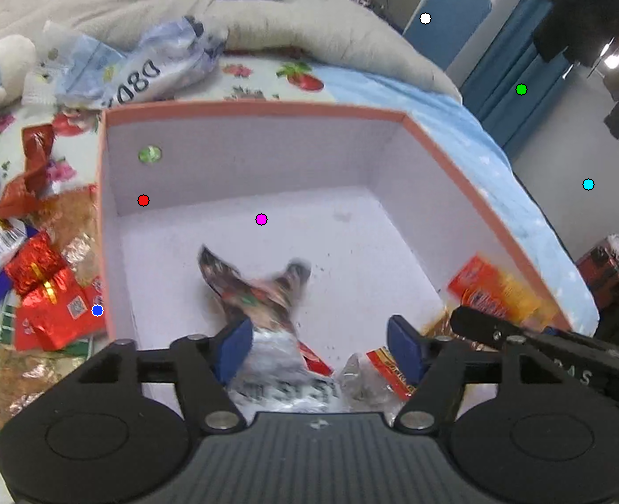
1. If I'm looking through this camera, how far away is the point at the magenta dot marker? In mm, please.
336 mm
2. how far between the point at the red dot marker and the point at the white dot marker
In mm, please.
1748 mm
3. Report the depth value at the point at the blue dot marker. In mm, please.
213 mm
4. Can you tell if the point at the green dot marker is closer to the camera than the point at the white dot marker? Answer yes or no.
No
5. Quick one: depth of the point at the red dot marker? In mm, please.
280 mm
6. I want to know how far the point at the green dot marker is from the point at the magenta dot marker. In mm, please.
2139 mm
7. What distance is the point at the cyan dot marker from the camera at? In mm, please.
1469 mm
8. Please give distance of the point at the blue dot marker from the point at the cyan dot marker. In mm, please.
2309 mm
